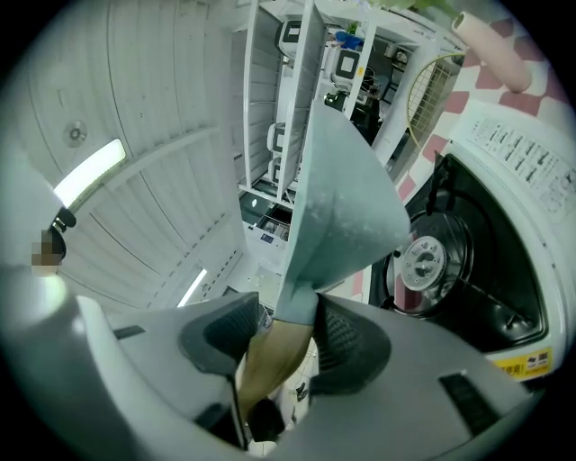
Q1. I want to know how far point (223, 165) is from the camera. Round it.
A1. ~87 inches.

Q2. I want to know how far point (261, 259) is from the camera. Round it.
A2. ~178 inches.

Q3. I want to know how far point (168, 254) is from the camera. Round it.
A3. ~74 inches.

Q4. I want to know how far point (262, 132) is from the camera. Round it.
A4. ~54 inches.

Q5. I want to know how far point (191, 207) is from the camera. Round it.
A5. ~82 inches.

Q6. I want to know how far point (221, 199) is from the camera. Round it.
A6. ~111 inches.

